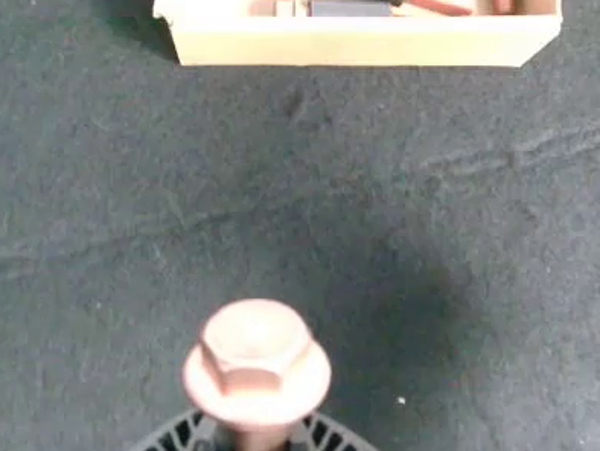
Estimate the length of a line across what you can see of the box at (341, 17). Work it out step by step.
True size ≈ 15.8 cm
Endpoints: (157, 17), (561, 17)
Apparent size = 561 - 157 = 404 px
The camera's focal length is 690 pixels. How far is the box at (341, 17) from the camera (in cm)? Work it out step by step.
Distance = focal length · true size / apparent size = 690 · 15.8 / 404 = 27.0 cm
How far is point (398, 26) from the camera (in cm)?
27.6
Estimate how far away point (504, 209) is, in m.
0.30
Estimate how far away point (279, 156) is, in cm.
29.6
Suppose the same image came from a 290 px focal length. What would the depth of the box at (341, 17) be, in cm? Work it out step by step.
Distance = focal length · true size / apparent size = 290 · 15.8 / 404 = 11.3 cm
